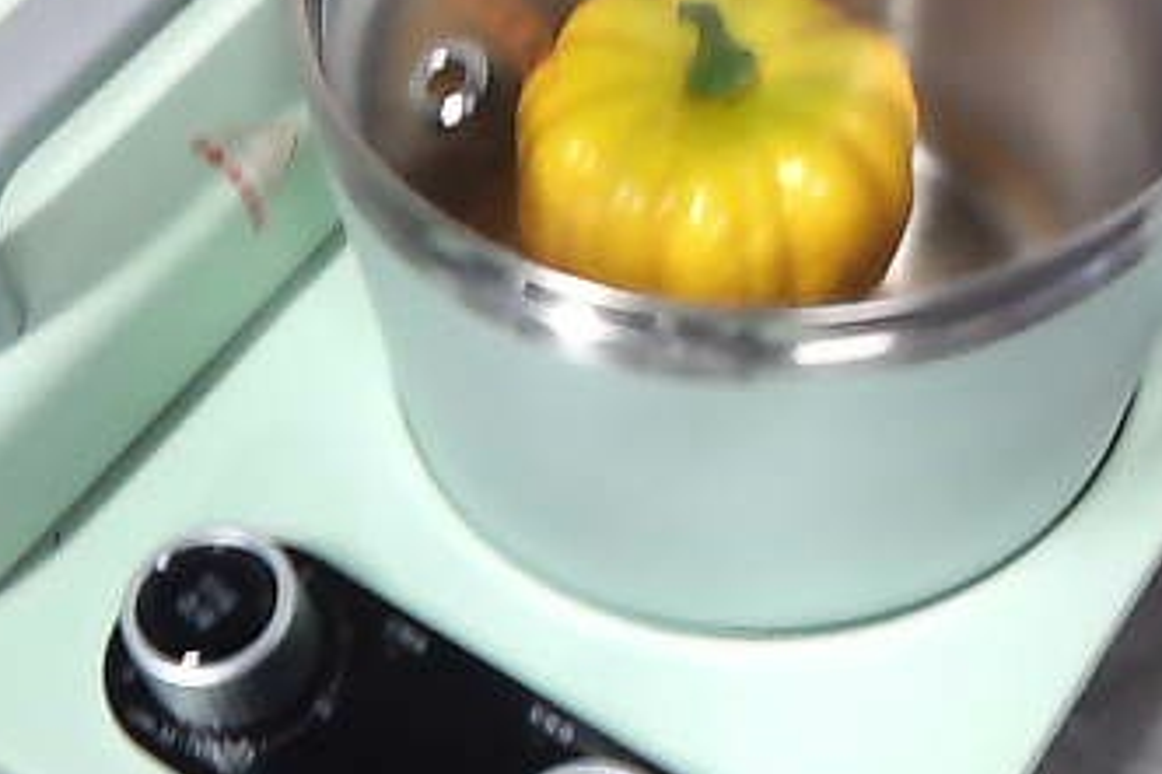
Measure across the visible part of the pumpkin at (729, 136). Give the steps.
True size ≈ 7.4 cm
Edge pixels: (515, 124), (910, 147)
Size in the image = √((910 - 515)² + (147 - 124)²) = 396 px
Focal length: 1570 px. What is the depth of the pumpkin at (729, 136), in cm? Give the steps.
Depth = focal length × true size / size in the image = 1570 × 7.4 / 396 = 29.3 cm
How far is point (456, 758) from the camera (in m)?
0.29
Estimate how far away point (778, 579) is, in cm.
28.1
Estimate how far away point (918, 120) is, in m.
0.31
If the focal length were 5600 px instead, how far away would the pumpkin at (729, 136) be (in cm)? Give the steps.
Depth = focal length × true size / size in the image = 5600 × 7.4 / 396 = 104.6 cm
